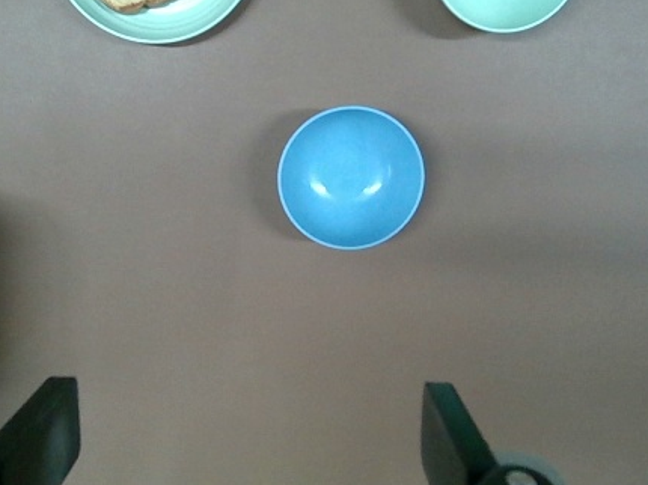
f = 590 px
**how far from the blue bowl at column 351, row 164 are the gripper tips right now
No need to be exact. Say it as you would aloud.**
four hundred twenty-eight millimetres

